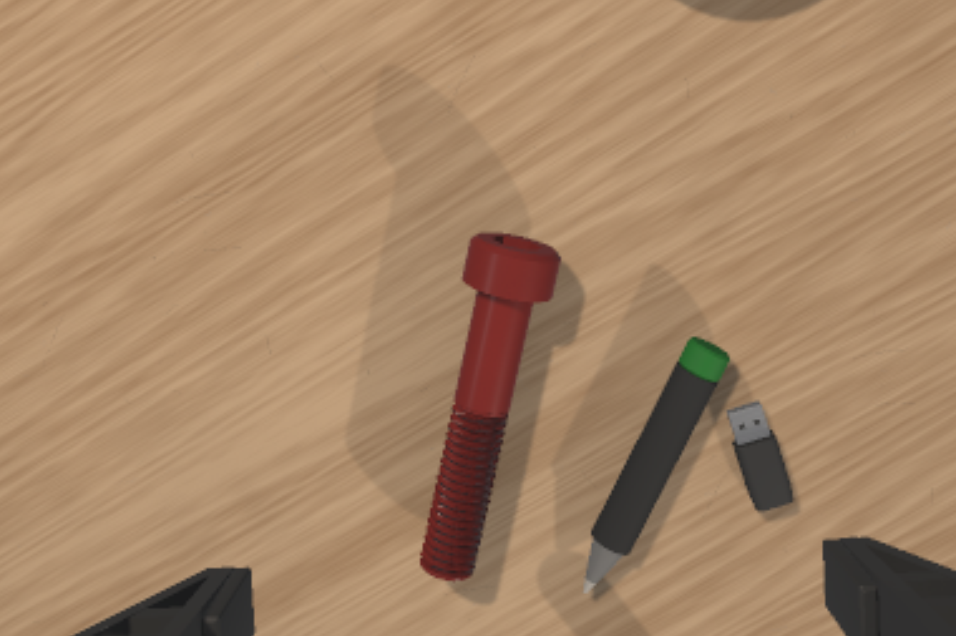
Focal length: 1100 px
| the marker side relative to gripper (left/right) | right |
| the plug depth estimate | 38 centimetres |
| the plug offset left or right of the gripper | 8 centimetres right |
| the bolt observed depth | 36 centimetres |
